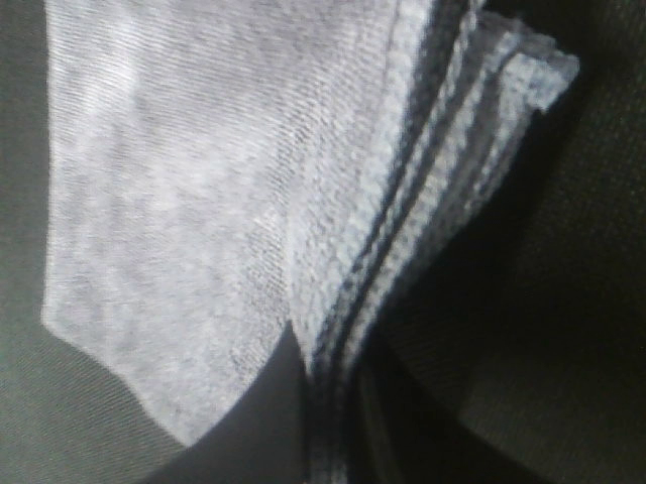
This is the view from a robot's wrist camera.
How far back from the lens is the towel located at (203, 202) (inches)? 5.6
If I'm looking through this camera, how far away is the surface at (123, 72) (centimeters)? 15.0
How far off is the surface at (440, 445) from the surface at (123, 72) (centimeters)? 13.3
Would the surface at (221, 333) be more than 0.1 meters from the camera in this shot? yes
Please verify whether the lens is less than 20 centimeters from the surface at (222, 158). yes
